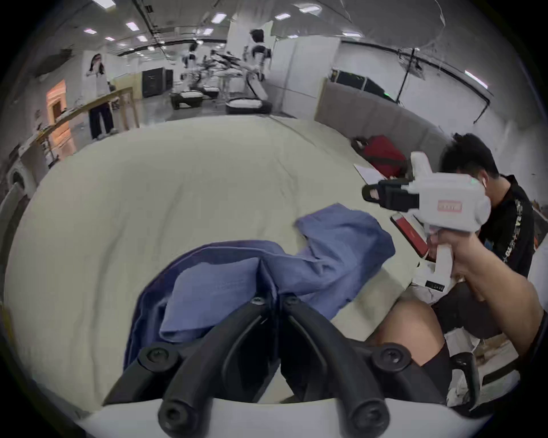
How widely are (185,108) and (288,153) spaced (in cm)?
349.3

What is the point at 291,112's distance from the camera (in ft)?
9.028

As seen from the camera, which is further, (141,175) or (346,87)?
(346,87)

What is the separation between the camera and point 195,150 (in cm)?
47.8

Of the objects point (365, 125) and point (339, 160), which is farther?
point (365, 125)

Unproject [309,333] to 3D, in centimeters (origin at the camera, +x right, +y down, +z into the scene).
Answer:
(1.6, 5.2, 6.1)

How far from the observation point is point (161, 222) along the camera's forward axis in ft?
0.873

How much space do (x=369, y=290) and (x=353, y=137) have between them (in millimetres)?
932

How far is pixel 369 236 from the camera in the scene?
27.4 centimetres

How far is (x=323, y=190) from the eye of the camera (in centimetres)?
44.2

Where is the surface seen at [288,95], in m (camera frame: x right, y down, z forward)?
(0.290, -2.468, 2.597)

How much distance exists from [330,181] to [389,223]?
8.93 inches

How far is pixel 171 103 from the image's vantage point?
236.2 centimetres

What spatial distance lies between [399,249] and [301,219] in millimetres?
287

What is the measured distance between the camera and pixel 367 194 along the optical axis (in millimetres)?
281

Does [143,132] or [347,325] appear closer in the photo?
[347,325]

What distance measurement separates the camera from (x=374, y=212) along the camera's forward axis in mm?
428

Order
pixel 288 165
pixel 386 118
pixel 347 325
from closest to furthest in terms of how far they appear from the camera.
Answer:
pixel 347 325, pixel 288 165, pixel 386 118

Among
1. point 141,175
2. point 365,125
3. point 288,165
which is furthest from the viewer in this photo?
point 365,125

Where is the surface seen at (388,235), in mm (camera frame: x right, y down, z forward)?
(220, 31, 262)

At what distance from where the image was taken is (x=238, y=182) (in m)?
0.389

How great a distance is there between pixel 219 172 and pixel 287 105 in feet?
10.579

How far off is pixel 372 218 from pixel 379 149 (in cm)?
56.6
